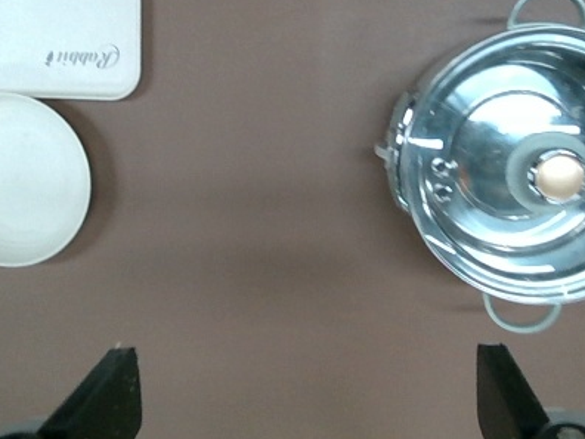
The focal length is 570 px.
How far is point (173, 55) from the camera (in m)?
0.639
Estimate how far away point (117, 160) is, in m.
0.654
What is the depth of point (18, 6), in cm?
64.5
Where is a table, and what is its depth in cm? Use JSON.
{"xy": [309, 411], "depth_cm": 66.0}
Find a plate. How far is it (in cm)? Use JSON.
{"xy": [5, 179], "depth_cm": 66.4}
